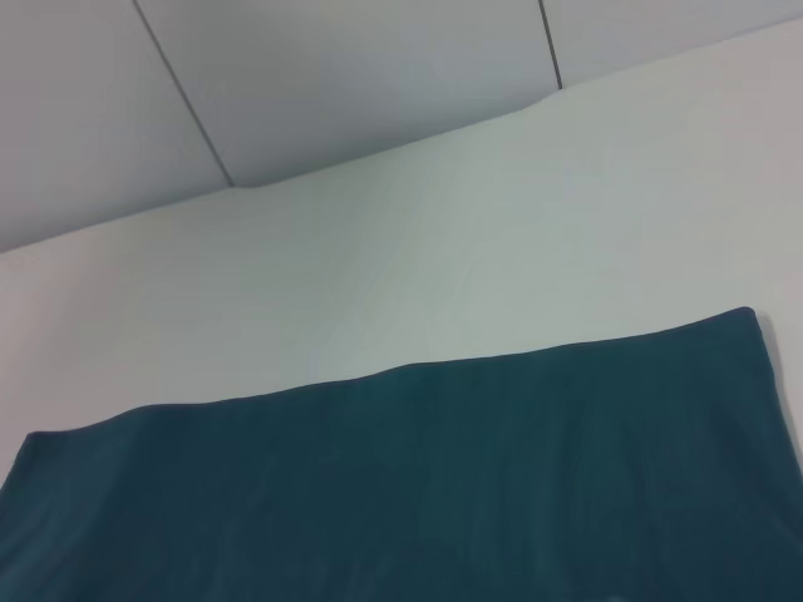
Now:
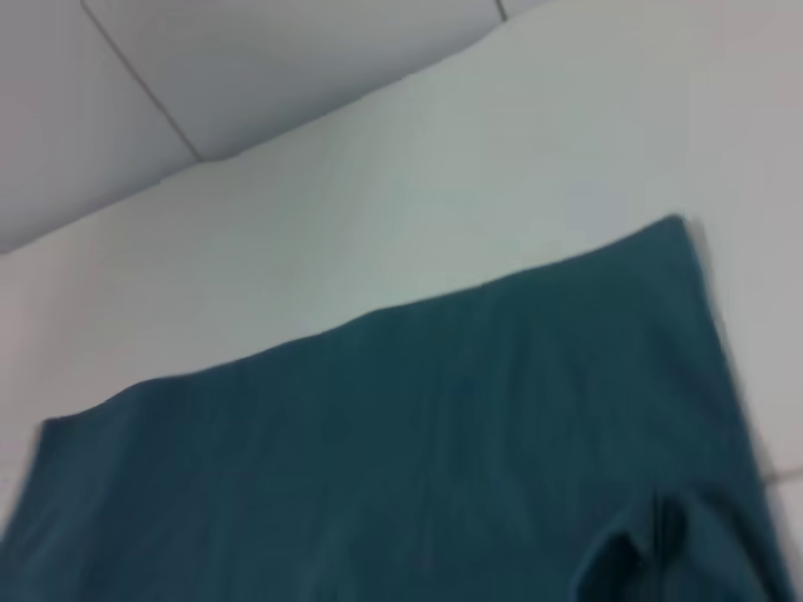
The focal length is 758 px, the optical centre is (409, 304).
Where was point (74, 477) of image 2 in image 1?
[60, 499]
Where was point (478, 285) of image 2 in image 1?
[526, 351]
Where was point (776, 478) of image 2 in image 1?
out of view
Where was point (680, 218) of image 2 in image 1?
[752, 312]
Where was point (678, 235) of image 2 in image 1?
[750, 328]
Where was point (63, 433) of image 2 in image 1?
[51, 448]
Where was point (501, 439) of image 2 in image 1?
[550, 524]
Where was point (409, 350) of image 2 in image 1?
[447, 411]
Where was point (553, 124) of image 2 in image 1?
[611, 197]
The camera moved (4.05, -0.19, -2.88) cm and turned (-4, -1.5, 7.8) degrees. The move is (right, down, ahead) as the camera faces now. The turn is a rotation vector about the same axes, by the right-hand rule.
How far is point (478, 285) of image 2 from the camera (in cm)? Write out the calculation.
Same point in image 1: (526, 351)
Lens distortion: small
Without the rotation = (526, 351) rotated by (4, 1.5, -7.8) degrees = (548, 281)
Disparity in x = 548 - 478 = 70 px
Pixels from centre = 548 - 409 = 139 px
Depth = (focal length * move right - pixels from centre * move ahead) / disparity = (758 * 4.05 - 139 * (-2.88)) / 70 = (3069.9 - (-400.32)) / 70 = 3470.22 / 70 = 49.6 cm
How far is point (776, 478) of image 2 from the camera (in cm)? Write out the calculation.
Same point in image 1: out of view, so can't triangulate
Depth by eye ≈ 31.6 cm
